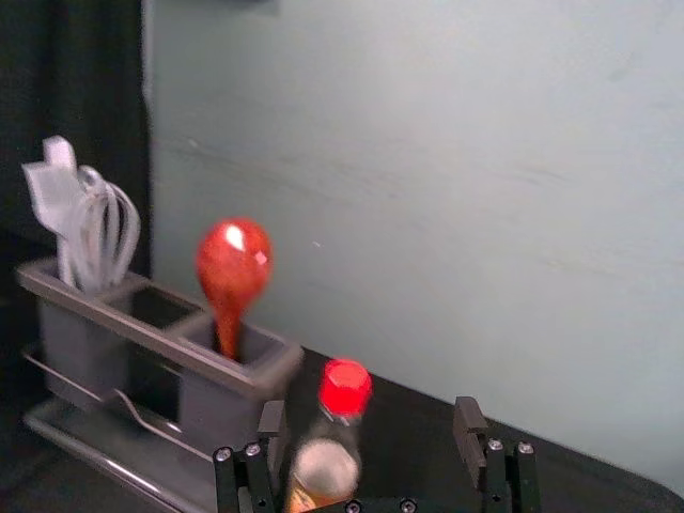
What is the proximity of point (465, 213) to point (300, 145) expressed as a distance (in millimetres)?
339

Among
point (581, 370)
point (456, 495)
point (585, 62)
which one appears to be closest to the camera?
point (456, 495)

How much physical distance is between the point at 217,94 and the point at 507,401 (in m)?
0.850

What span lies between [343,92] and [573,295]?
54.7cm

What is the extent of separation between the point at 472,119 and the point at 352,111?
215mm

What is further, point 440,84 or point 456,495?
point 440,84

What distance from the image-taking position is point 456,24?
2.200 ft

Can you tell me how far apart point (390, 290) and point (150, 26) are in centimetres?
73.0

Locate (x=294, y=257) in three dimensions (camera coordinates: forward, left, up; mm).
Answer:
(901, 100, 1)

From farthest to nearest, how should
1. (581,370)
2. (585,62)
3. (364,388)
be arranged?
(581,370), (585,62), (364,388)

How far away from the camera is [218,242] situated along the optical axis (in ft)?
0.978

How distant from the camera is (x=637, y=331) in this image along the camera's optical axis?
714mm

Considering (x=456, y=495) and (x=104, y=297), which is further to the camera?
(x=456, y=495)

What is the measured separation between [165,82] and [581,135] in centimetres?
80.7

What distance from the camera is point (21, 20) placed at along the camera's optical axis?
710 mm

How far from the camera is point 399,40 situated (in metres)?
0.708

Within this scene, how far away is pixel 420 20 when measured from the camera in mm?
688

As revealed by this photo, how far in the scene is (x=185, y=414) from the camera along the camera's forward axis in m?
0.305

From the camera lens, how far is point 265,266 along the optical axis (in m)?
0.304

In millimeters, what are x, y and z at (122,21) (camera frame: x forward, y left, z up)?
(812, 426, 459)

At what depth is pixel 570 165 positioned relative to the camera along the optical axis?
67.5 cm

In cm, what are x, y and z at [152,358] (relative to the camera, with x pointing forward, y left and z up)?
(49.1, 22.1, -11.9)

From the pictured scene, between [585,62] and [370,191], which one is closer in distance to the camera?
[585,62]
